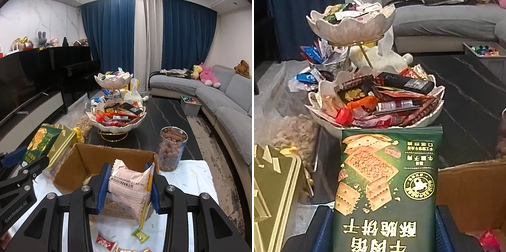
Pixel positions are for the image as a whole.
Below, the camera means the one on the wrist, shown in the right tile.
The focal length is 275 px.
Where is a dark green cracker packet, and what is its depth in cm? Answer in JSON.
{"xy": [385, 210], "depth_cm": 11.3}
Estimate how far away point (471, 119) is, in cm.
67.0
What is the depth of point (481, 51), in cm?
170.3
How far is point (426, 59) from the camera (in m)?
1.027
